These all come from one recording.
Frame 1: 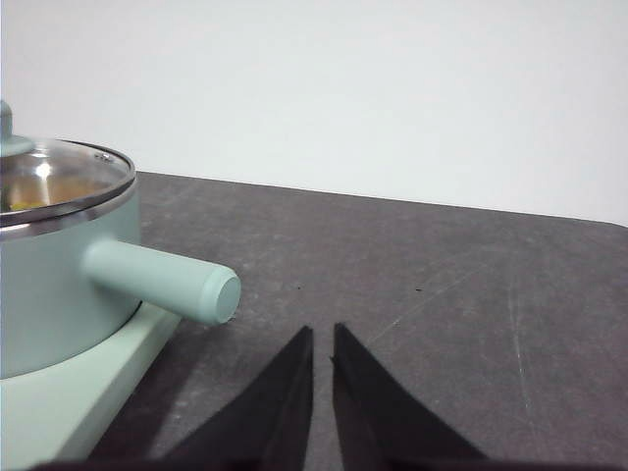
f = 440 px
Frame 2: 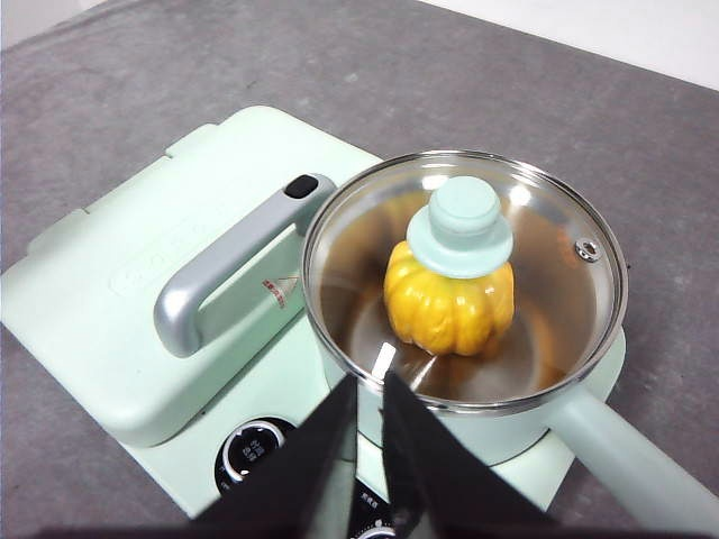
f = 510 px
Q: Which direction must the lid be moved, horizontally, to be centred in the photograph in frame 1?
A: right
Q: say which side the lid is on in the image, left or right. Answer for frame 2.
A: right
